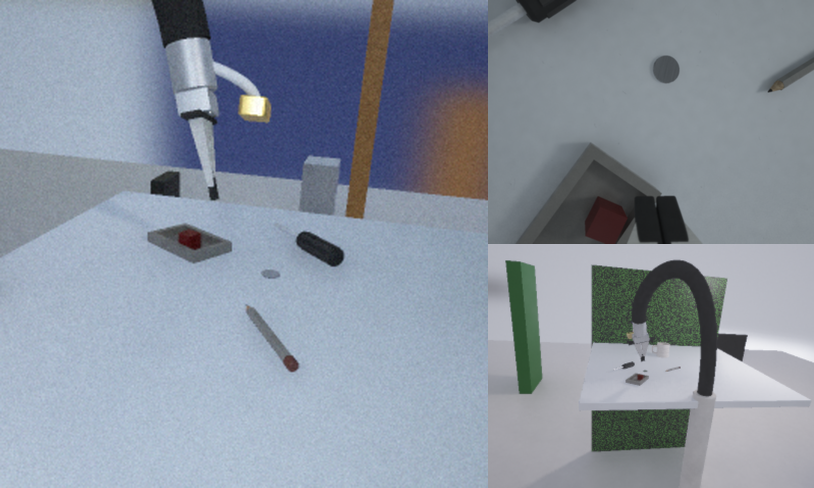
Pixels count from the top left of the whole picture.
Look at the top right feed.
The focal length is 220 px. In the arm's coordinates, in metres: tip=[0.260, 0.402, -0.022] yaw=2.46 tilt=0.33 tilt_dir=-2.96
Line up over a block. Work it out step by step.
Block: pixel (605, 221)
Going straight down, the gripper lands at: (626, 170)
Gap right in the image ≈ -0.017 m
Gap up in the image ≈ -0.031 m
Image right, in the arm's axes = (cos(yaw), sin(yaw)) = (cos(2.46), sin(2.46)) = (-0.777, 0.630)
Image up, in the arm's axes = (-sin(yaw), cos(yaw)) = (-0.630, -0.777)
Move = gap right · image right + gap up · image up = -0.017 · (-0.777, 0.630) + (-0.031) · (-0.630, -0.777) = (0.033, 0.013) m
New position = tip + move = (0.260, 0.402) + (0.033, 0.013) = (0.293, 0.415) m
Distance to move = √(0.033² + 0.013²) = 0.035 m
Lined up before the move (within 0.02 m)? 0.035 ≥ 0.02, so no
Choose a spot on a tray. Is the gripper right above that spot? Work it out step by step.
Tray: pixel (585, 199)
Going straight down, the gripper lands at: (626, 170)
Gap right in the image ≈ -0.031 m
Gap up in the image ≈ -0.022 m
Image right, in the arm's axes = (cos(yaw), sin(yaw)) = (cos(2.46), sin(2.46)) = (-0.777, 0.630)
Image up, in the arm's axes = (-sin(yaw), cos(yaw)) = (-0.630, -0.777)
Move = gap right · image right + gap up · image up = -0.031 · (-0.777, 0.630) + (-0.022) · (-0.630, -0.777) = (0.038, -0.002) m
New position = tip + move = (0.260, 0.402) + (0.038, -0.002) = (0.298, 0.400) m
Distance to move = √(0.038² + (-0.002)²) = 0.038 m
Lined up (within 0.02 m)? 0.038 ≥ 0.02, so no
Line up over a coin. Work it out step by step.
Coin: pixel (666, 69)
Going straight down, the gripper lands at: (626, 170)
Gap right in the image ≈ 0.036 m
Gap up in the image ≈ 0.079 m
Image right, in the arm's axes = (cos(yaw), sin(yaw)) = (cos(2.46), sin(2.46)) = (-0.777, 0.630)
Image up, in the arm's axes = (-sin(yaw), cos(yaw)) = (-0.630, -0.777)
Move = gap right · image right + gap up · image up = 0.036 · (-0.777, 0.630) + 0.079 · (-0.630, -0.777) = (-0.078, -0.039) m
New position = tip + move = (0.260, 0.402) + (-0.078, -0.039) = (0.182, 0.363) m
Distance to move = √((-0.078)² + (-0.039)²) = 0.087 m
Lined up before the move (within 0.02 m)? 0.087 ≥ 0.02, so no
